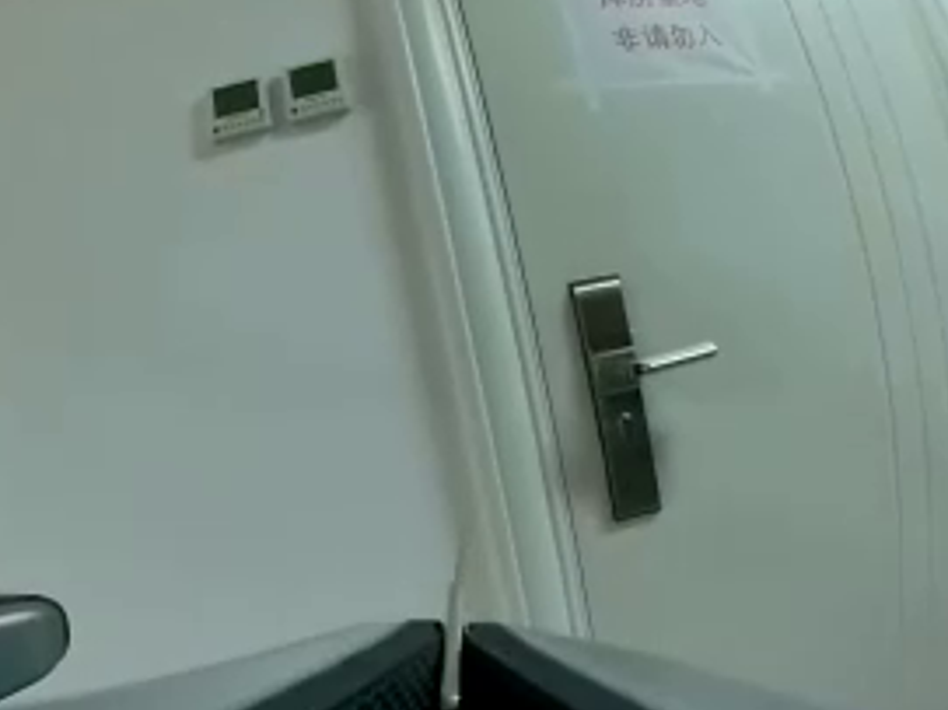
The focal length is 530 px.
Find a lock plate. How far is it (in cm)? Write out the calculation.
Location: (620, 403)
Edges: (598, 277), (644, 517)
Size in pixels = sqrt((644 - 598)^2 + (517 - 277)^2) = 244 px
Actual size ≈ 32.9 cm
Depth = focal length * actual size / size in pixels = 530 * 32.9 / 244 = 71.5 cm
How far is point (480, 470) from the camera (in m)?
0.658
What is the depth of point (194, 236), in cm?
64.1
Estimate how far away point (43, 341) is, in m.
0.623
